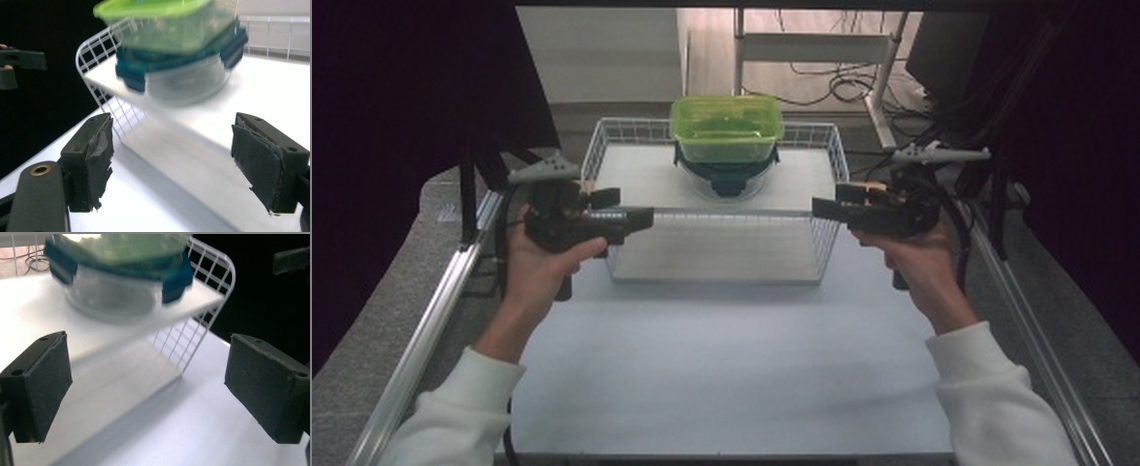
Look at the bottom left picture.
Euclidean the surface at (218, 386)–the teal-lidded container at (115, 284): 38.6cm.
Euclidean the surface at (89, 327)–the surface at (65, 371): 13.7cm.
Euclidean the surface at (199, 382)–the surface at (303, 398): 44.0cm.
Euclidean the surface at (58, 323)–the surface at (87, 336): 3.3cm.
camera depth of the surface at (65, 371): 10.0cm.
